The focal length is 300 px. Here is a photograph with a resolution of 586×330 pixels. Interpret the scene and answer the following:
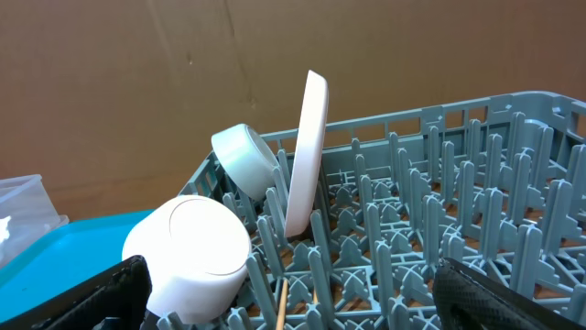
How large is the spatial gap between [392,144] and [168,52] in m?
0.450

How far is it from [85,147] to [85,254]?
1.043 feet

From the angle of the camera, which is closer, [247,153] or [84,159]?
[247,153]

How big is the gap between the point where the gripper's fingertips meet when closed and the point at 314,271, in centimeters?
15.5

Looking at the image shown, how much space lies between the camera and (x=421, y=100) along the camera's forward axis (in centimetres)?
56.5

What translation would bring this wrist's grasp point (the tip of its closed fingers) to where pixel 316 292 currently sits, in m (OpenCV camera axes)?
(0.022, 0.075, 0.157)

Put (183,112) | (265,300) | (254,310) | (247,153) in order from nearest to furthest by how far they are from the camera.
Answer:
(265,300) < (254,310) < (247,153) < (183,112)

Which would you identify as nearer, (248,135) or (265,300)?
(265,300)

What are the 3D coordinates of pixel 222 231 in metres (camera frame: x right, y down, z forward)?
(-0.064, 0.064, 0.280)

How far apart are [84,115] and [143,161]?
0.156m

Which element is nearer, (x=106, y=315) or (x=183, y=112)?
(x=106, y=315)

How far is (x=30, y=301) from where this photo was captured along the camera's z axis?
397 millimetres

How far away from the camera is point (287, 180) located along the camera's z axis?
45.1 cm

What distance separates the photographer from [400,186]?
0.396m

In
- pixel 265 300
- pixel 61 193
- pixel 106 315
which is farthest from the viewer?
pixel 61 193

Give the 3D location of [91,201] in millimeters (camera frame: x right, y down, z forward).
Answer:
(-451, 85, 668)

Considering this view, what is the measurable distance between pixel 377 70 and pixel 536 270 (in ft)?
1.360

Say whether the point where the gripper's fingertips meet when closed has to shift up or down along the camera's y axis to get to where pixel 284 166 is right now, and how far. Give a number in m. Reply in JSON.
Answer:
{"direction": "up", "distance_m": 0.031}

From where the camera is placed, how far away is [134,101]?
2.038ft

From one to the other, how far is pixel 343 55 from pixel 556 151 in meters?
0.349

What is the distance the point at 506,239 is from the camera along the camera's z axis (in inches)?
11.48

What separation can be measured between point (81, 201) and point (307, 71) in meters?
0.591

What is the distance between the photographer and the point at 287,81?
1.889 ft

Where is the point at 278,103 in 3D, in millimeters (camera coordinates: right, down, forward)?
(-23, -121, 595)

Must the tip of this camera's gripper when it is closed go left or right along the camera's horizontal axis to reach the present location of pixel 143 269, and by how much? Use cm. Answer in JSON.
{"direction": "left", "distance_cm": 4.6}

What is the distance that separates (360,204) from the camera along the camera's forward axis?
393mm

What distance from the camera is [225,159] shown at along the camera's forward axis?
383mm
